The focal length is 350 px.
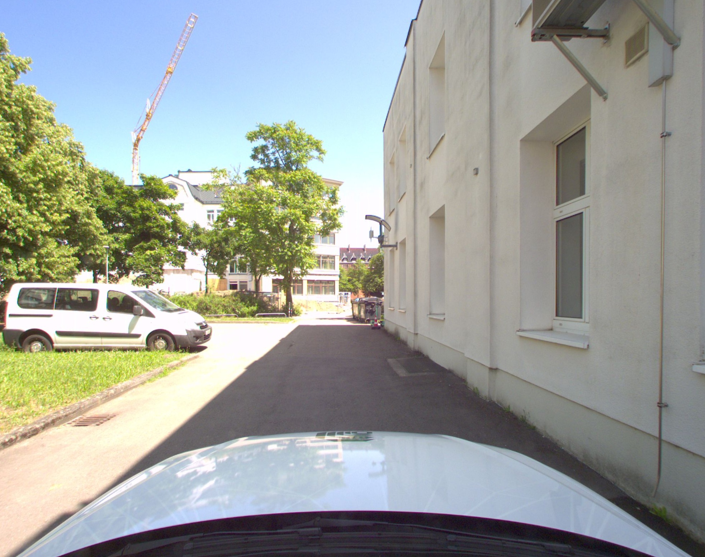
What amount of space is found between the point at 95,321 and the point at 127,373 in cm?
359

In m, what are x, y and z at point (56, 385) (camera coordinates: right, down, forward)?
(-4.54, 1.61, 5.08)

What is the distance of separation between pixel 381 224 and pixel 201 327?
6.69 metres

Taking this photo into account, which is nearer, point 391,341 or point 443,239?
point 443,239

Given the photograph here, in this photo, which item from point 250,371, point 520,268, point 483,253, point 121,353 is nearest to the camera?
point 520,268

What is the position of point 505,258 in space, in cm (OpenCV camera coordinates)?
(197, -24, 457)

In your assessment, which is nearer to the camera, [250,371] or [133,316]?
[250,371]

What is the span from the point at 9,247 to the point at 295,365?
1436 centimetres

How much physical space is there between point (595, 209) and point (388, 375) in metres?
4.37

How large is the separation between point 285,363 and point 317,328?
824 cm

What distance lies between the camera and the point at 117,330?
8654 mm

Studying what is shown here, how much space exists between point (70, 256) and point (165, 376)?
14.8 m

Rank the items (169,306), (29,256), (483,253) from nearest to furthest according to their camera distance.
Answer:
(483,253)
(169,306)
(29,256)

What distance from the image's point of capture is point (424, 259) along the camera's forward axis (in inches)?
339

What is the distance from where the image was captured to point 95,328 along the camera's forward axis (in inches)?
337

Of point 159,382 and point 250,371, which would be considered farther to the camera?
point 250,371

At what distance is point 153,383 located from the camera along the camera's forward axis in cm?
596

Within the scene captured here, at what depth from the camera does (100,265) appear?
22595 millimetres

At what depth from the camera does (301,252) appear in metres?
24.5

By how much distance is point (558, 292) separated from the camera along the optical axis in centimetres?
425

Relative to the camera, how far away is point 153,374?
6331 mm

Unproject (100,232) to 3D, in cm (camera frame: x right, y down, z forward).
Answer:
(-1592, -282, 2164)

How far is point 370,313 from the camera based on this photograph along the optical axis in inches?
743
